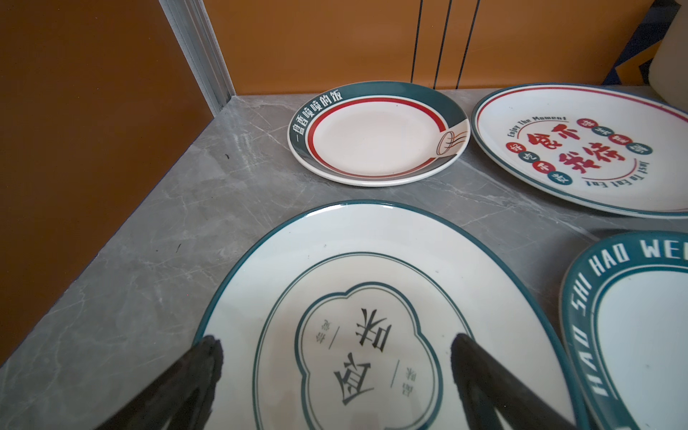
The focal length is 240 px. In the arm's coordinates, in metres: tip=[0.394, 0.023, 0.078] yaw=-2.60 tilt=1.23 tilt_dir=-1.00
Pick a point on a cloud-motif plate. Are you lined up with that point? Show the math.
Cloud-motif plate: at (371, 298)
Spot straight below the gripper: (342, 385)
Offset right in the picture ≈ 0.022 m
Offset up in the picture ≈ 0.049 m
Picture right, in the arm's axes = (cos(yaw), sin(yaw)) = (cos(-2.60), sin(-2.60)) = (-0.857, -0.516)
Picture up, in the arm's axes = (-sin(yaw), cos(yaw)) = (0.516, -0.857)
Move = offset right × picture right + offset up × picture up = 0.022 × (-0.857, -0.516) + 0.049 × (0.516, -0.857) = (0.006, -0.053) m
Goal = tip + move = (0.394, 0.023) + (0.006, -0.053) = (0.400, -0.030) m
Length of the move = √(0.006² + (-0.053)²) = 0.053 m
Lined up (within 0.02 m)? 0.053 ≥ 0.02, so no
